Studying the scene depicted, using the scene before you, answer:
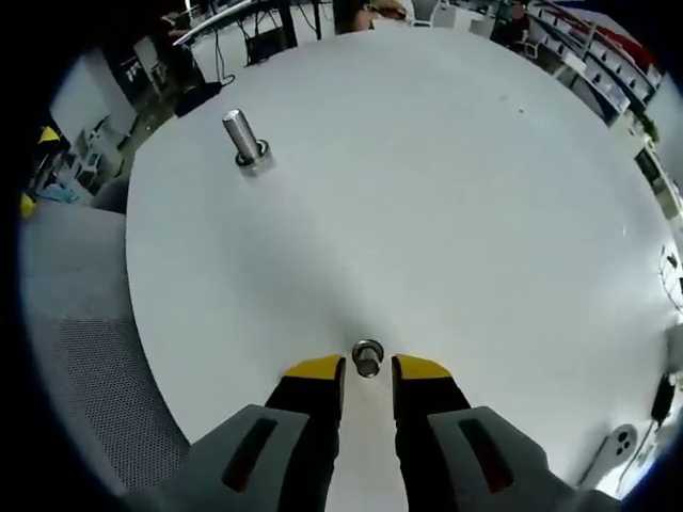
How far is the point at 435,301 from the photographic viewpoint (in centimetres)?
14.3

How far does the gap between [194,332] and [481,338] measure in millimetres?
218

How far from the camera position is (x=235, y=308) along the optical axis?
0.481 feet

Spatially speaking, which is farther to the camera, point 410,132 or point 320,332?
point 410,132

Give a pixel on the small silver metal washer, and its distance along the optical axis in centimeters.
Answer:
(367, 357), 11.5 centimeters

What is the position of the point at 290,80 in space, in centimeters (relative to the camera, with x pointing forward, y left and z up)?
(26.1, 10.4, 27.5)

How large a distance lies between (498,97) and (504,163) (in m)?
0.179

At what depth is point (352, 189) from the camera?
176mm

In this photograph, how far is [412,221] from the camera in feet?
0.538

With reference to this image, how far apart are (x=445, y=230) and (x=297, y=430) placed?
15.6 centimetres

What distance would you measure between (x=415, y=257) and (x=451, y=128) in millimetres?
161

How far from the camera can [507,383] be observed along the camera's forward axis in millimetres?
119

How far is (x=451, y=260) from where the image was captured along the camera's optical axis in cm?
15.3

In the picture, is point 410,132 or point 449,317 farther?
point 410,132

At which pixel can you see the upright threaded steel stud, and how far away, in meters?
(245, 139), 0.153 meters

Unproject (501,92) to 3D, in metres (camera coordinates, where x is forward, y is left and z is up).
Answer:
(0.246, -0.243, 0.280)

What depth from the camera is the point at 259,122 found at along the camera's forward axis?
221 mm

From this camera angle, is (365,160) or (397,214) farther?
(365,160)

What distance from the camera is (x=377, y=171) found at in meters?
0.182
